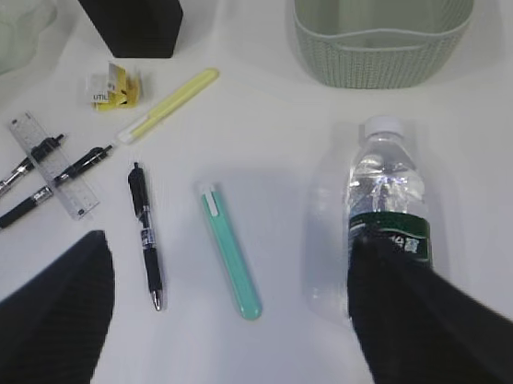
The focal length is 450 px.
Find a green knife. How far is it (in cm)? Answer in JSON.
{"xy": [230, 248], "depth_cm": 39.2}
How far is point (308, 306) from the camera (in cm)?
36.7
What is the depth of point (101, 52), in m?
0.547
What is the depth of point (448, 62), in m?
0.451
